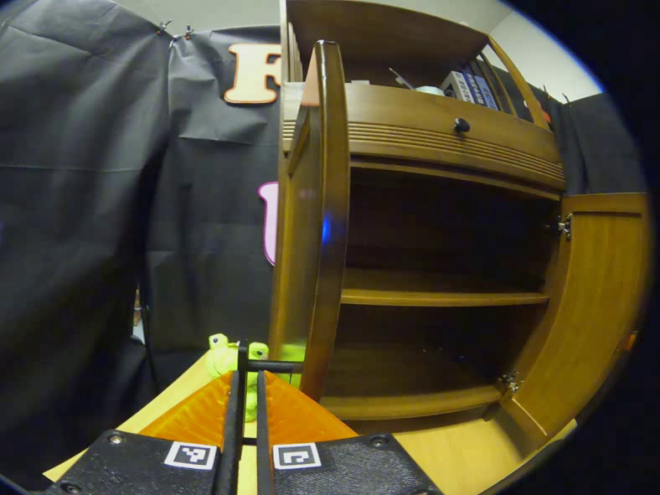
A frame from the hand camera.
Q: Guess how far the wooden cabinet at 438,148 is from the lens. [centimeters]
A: Roughly 35.9 centimeters.
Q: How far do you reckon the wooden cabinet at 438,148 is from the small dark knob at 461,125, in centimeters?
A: Approximately 6.8 centimeters.
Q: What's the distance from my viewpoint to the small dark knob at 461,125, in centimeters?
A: Approximately 34.5 centimeters.
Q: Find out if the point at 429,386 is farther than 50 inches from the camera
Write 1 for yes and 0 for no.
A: 0
